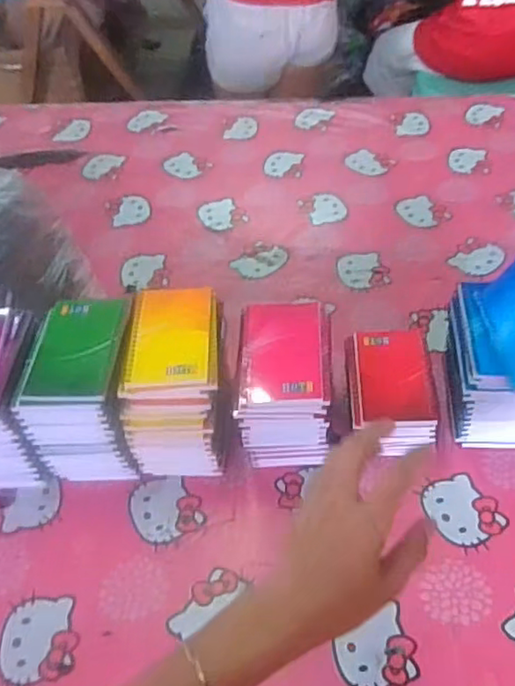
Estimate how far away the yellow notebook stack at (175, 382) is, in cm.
67.0
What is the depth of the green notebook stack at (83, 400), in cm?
66.5
